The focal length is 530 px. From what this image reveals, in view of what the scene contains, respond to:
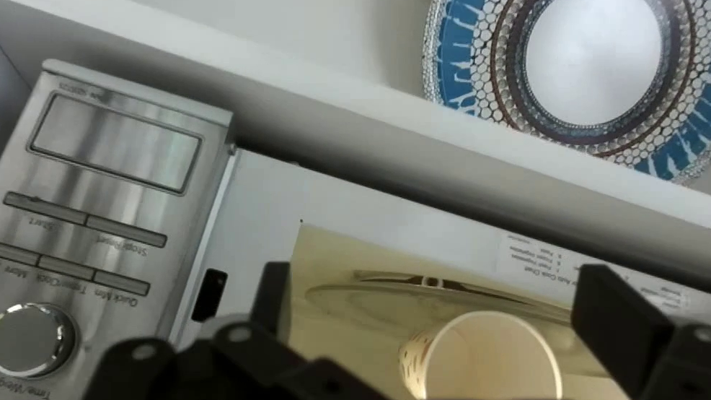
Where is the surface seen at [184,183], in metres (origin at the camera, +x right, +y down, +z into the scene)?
(-0.075, -0.007, 0.230)

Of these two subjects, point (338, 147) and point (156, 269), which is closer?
point (156, 269)

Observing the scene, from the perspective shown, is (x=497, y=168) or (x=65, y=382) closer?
(x=65, y=382)

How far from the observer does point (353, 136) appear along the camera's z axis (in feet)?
0.883

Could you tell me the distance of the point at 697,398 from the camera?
89 mm

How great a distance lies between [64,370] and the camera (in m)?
0.198

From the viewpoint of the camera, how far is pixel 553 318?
1.021ft

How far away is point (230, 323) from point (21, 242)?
5.58 inches

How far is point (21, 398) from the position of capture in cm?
19.2

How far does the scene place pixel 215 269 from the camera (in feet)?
0.845

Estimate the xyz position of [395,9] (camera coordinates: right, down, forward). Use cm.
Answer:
(4.6, -22.5, 63.7)

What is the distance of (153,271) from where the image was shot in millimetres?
217

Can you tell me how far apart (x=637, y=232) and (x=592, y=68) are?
1.114 feet

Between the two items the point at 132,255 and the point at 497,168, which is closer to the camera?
the point at 132,255

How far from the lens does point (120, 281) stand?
0.212 meters

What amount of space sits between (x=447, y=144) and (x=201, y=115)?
0.116 meters

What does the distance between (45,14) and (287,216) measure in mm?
140
